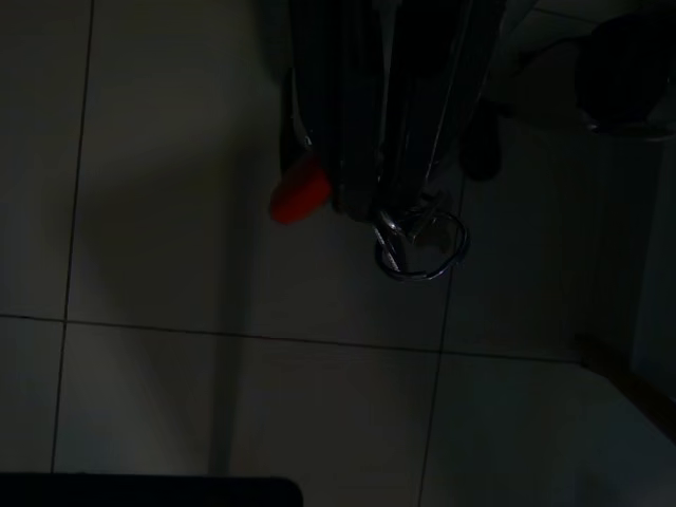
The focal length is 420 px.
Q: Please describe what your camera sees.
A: The view is a dim, tiled floor with dark grout lines. Dark, elongated shapes come down from the top, with a red-orange rounded piece and a shiny metal ring near their lower ends. There is a dark object along the bottom left edge and more dark shapes on the right.
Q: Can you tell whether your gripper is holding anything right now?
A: It's too dark to be sure, but a dark object with a metal ring is by the dark shapes at the top of the view.
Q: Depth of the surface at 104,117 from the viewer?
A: 62.6 cm
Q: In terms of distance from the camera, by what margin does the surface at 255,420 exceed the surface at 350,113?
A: 62.0 cm
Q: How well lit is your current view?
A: Very dark and dim
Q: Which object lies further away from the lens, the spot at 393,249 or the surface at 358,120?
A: the spot at 393,249
